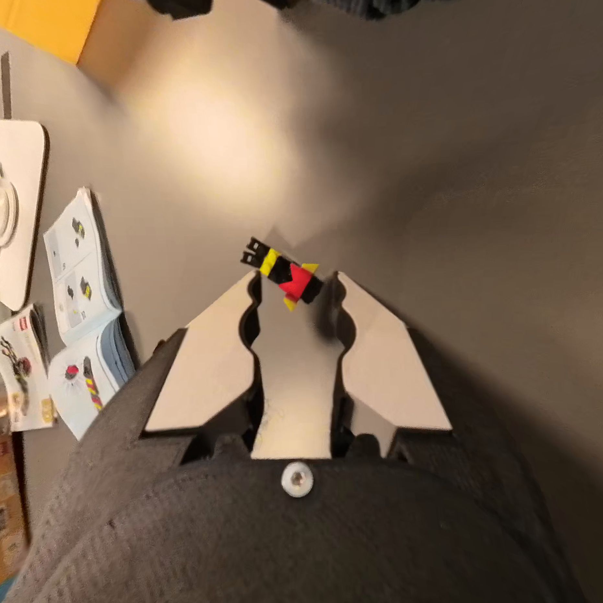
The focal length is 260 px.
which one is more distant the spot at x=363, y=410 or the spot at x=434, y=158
spot at x=434, y=158
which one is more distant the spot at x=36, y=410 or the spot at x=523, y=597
spot at x=36, y=410
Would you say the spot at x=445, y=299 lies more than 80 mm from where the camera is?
Yes.
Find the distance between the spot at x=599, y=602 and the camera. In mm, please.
108
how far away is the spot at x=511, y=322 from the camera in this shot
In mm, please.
121
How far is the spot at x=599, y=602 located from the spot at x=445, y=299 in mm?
138
